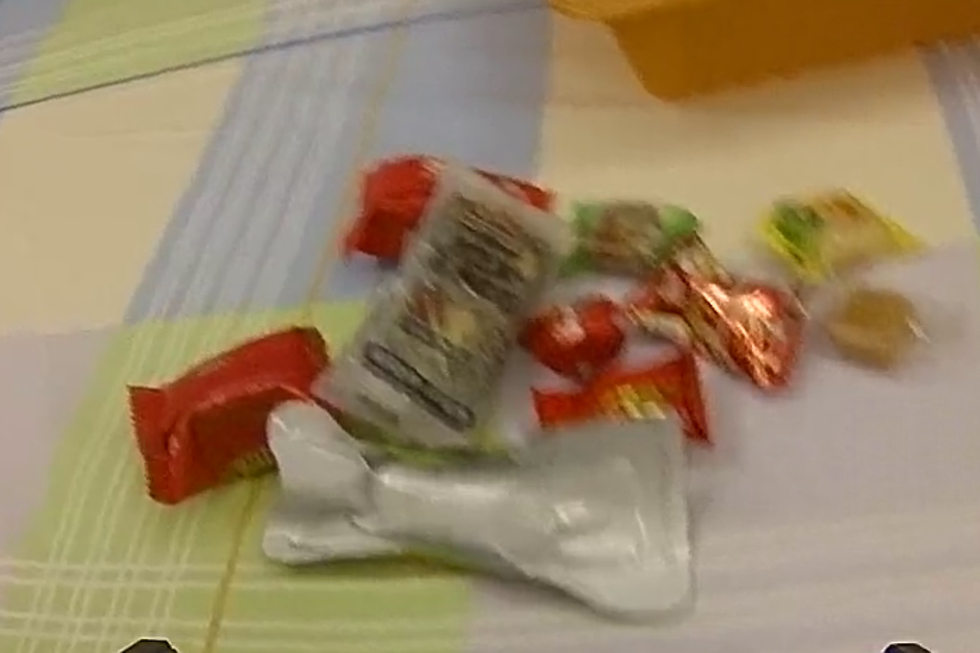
deeper of the grey sachet near x=452, y=329 and the empty orange tray near x=808, y=7:
empty orange tray
the red packet near x=221, y=408 depth (from camera) (metres):
0.285
the red packet near x=221, y=408 width, estimated (metres):
0.035
lens-to-silver bone-shaped pouch near x=494, y=522 distance (metres):
0.258
